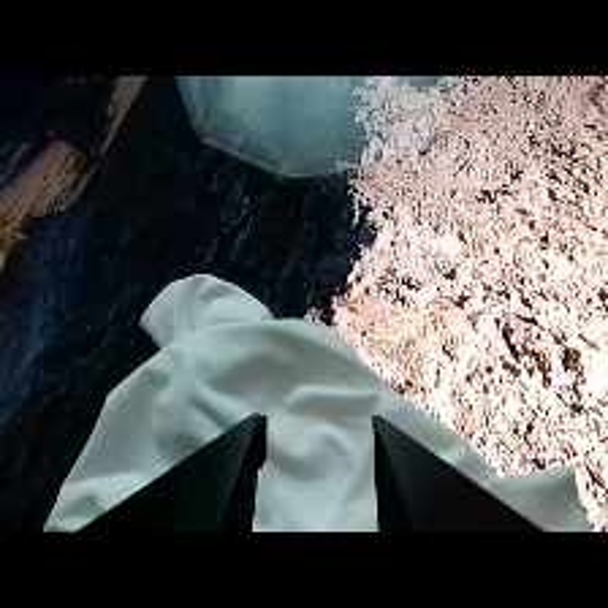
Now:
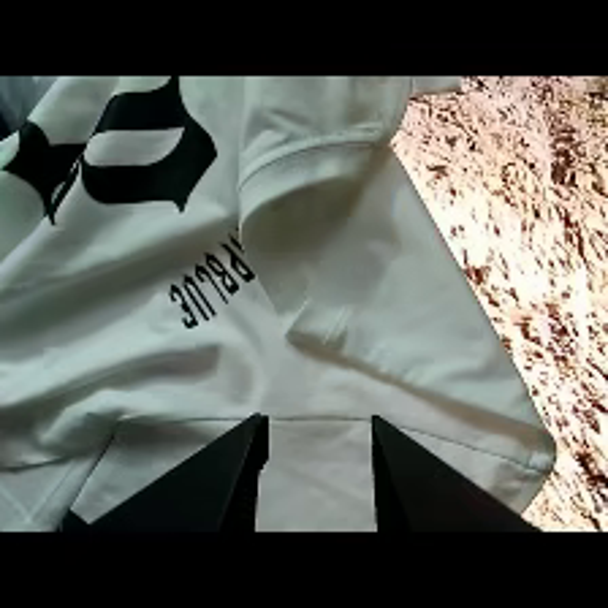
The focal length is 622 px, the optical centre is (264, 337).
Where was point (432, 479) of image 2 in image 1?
on the gripper
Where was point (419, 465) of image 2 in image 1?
on the gripper
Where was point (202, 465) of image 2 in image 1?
on the gripper
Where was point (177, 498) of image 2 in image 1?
on the gripper
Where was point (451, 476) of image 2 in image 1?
on the gripper
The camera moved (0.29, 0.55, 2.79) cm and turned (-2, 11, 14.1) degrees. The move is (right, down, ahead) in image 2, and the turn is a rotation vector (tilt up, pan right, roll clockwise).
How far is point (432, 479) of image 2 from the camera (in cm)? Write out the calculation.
Same point in image 1: it moves with the camera, so can't triangulate
Depth ≈ 12.3 cm
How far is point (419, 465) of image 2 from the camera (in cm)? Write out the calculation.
Same point in image 1: it moves with the camera, so can't triangulate
Depth ≈ 13.0 cm
